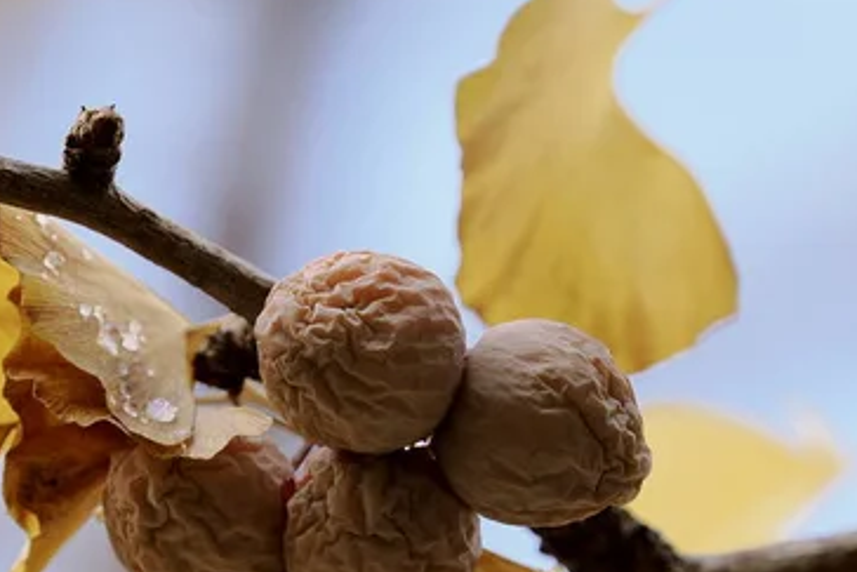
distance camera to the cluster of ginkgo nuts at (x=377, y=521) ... 0.289 meters
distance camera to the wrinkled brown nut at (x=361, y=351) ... 0.282 meters
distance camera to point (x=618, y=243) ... 0.351 meters
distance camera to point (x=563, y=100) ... 0.347 meters
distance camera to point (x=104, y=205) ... 0.285 meters
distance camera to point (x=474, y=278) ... 0.343 meters
